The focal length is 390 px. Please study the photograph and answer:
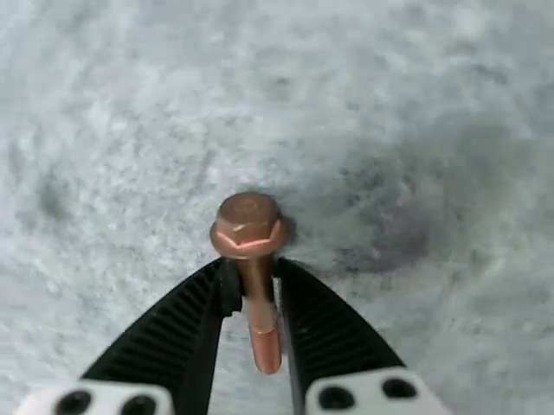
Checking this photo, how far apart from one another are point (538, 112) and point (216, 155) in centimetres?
7.6

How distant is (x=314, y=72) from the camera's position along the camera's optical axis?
0.089 meters

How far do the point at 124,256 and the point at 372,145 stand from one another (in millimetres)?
83

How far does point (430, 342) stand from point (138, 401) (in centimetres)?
9.9

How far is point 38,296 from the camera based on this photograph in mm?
140

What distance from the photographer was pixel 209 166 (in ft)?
0.342

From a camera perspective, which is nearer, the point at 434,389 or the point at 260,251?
the point at 260,251

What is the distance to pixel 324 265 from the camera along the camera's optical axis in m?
0.119

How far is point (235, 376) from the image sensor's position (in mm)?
154

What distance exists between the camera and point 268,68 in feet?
0.293

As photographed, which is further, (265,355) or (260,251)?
(265,355)

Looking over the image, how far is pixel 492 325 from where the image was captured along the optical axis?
0.125 metres

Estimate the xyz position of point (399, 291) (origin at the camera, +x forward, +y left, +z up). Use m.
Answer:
(0.122, -0.041, -0.028)

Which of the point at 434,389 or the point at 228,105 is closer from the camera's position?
the point at 228,105

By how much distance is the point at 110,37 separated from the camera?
0.089 metres

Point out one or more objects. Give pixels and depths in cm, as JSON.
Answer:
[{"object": "copper bolt", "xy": [249, 237], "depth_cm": 9.9}]

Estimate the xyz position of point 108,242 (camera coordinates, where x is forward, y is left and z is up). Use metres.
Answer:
(0.123, 0.049, -0.012)
